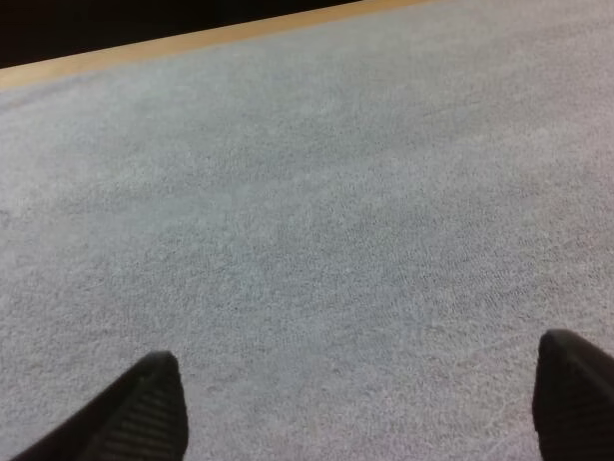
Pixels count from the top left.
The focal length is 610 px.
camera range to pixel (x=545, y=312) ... 12.0 in
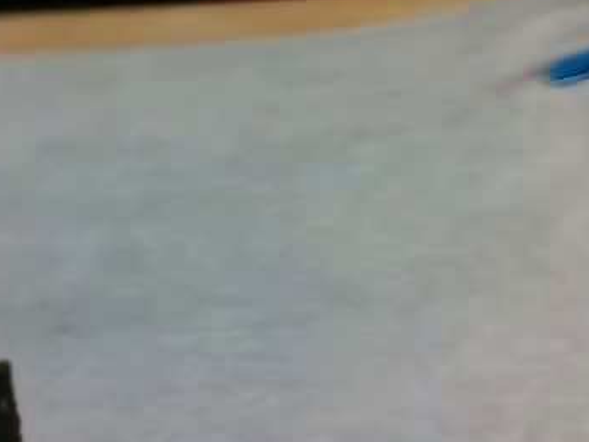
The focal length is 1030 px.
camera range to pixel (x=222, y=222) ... 22.1 in
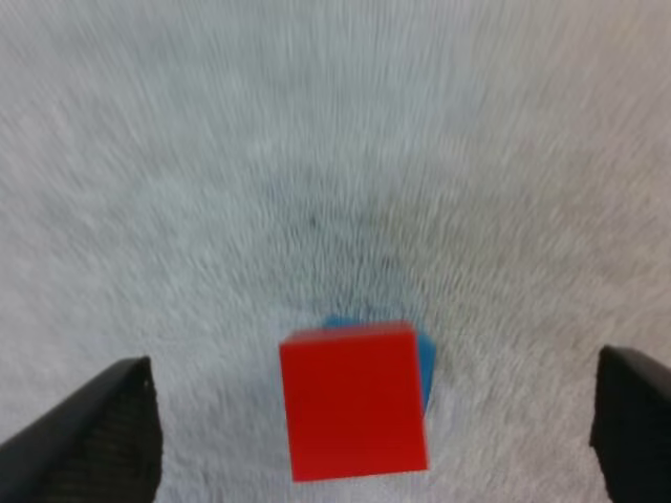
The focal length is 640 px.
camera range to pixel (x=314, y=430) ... 7.3 in
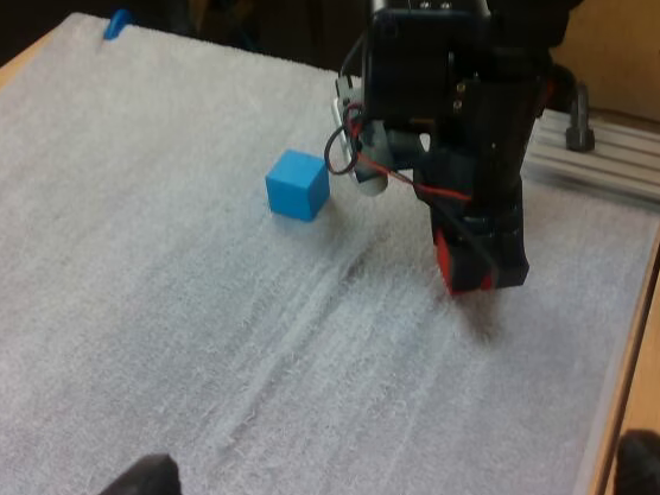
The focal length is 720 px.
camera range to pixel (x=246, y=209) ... 24.2 in
